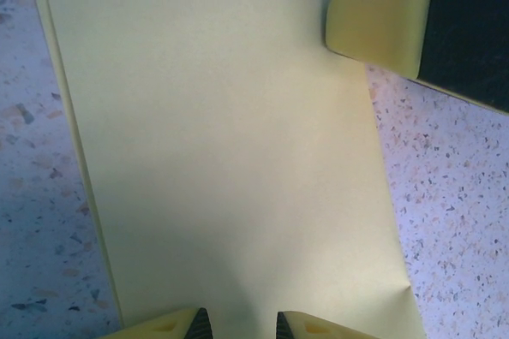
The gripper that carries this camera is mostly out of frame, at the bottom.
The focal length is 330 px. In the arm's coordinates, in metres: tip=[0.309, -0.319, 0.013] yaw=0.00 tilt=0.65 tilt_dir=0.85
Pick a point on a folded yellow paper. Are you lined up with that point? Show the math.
Folded yellow paper: at (227, 145)
Where the gripper would land if lowered straight down: (232, 322)
Offset right in the image ~ -0.002 m
Offset up in the image ~ 0.051 m
Image right, in the arm's axes = (cos(yaw), sin(yaw)) = (cos(0.00), sin(0.00)) = (1.000, 0.000)
Image up, in the arm's axes = (-sin(yaw), cos(yaw)) = (0.000, 1.000)
Move = offset right * image right + offset up * image up = -0.002 * (1.000, 0.000) + 0.051 * (0.000, 1.000) = (-0.002, 0.051) m
New position = tip + move = (0.309, -0.319) + (-0.002, 0.051) = (0.307, -0.268) m
Length of the move = sqrt((-0.002)**2 + 0.051**2) = 0.051 m
Lined up (within 0.02 m)? 0.051 >= 0.02, so no
